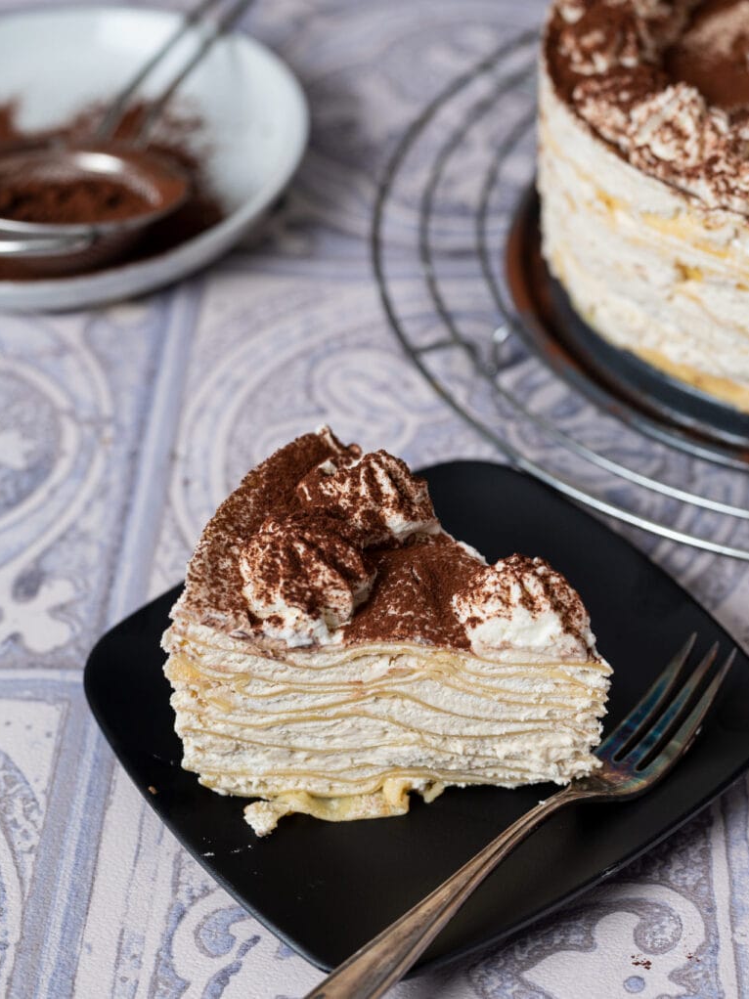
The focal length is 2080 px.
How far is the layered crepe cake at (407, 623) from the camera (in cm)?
52.4
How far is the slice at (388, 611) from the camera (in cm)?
52.4
